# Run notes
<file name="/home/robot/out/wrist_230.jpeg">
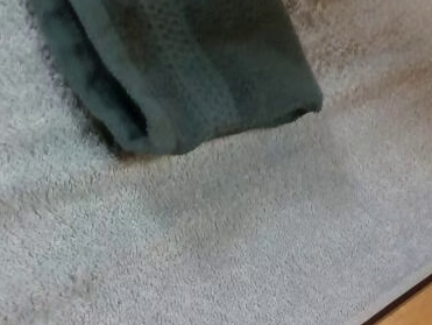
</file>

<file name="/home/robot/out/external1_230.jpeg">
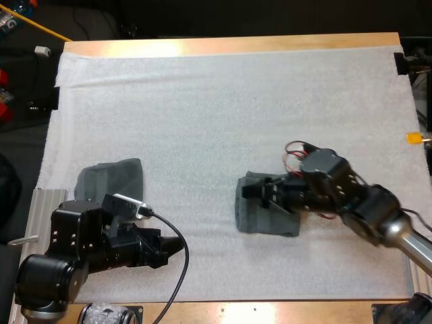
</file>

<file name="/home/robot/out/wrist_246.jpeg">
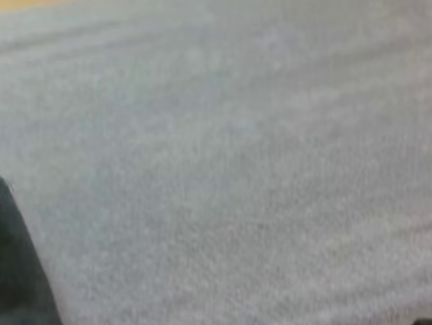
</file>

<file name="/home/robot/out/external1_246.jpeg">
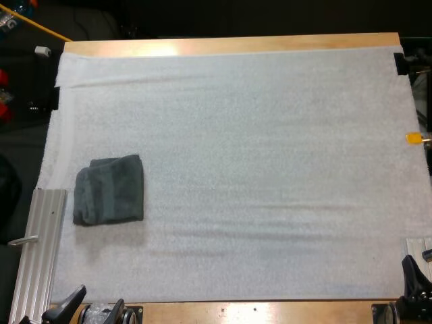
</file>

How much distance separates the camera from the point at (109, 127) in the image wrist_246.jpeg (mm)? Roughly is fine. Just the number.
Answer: 623
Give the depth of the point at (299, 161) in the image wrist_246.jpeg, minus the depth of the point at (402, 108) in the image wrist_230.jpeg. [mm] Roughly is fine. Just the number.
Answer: 95
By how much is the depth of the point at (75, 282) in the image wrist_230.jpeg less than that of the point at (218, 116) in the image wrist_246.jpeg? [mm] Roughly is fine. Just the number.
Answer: 306
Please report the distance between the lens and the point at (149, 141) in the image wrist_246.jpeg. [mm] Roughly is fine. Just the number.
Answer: 609
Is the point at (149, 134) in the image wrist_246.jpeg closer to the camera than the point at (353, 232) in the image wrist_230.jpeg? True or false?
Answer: false
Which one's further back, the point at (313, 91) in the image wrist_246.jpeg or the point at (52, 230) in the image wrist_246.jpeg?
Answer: point at (313, 91) in the image wrist_246.jpeg
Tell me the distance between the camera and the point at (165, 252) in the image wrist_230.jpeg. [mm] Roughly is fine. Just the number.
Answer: 360
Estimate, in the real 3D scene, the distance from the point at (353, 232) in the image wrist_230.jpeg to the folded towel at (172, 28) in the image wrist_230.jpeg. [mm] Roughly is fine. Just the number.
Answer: 168
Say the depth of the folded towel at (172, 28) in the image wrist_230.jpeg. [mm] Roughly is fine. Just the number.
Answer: 376
